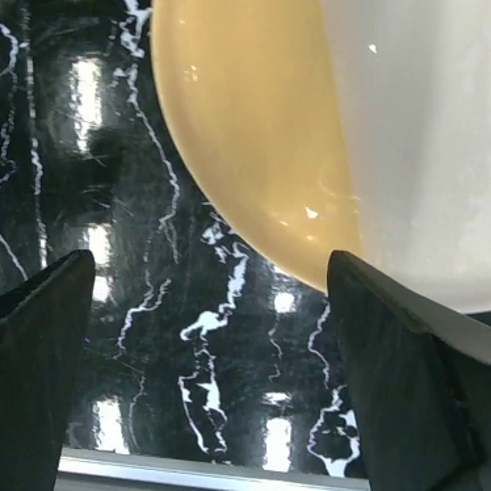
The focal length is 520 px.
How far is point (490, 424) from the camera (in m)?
0.062
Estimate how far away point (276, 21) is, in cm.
18.1
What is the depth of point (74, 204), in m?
0.220
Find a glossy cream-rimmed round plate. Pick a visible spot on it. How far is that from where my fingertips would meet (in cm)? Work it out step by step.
Where the fingertips would meet: at (209, 264), depth: about 14.9 cm
Glossy cream-rimmed round plate: at (240, 54), depth: about 18.6 cm
Ahead = object depth - fingertip depth = 18.6 - 14.9 = 3.7 cm
Right of the fingertips: about 1.1 cm
Down from the fingertips: about -7.1 cm
Distance = sqrt(ahead^2 + right^2 + down^2) = sqrt(3.7^2 + 1.1^2 + (-7.1)^2) = 8.1 cm
